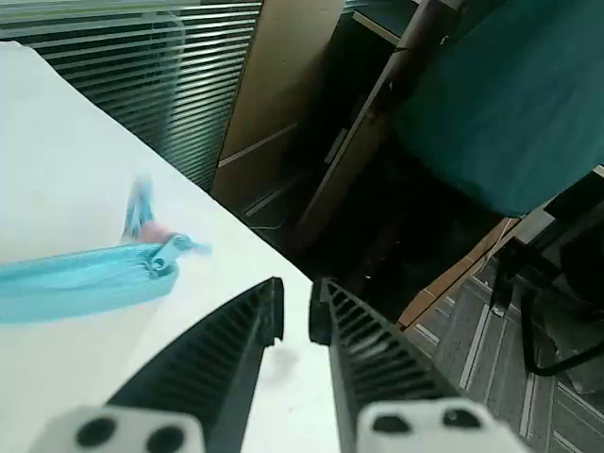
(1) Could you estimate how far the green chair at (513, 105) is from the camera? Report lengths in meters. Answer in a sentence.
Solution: In camera coordinates, the green chair at (513, 105) has a depth of 0.853m.
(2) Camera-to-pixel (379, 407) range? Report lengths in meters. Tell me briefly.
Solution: Judging by eye, pixel (379, 407) is 0.084m from the camera.
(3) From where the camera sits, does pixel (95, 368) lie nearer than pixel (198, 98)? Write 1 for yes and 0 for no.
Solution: 1
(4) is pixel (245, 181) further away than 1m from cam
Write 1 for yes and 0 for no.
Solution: 1
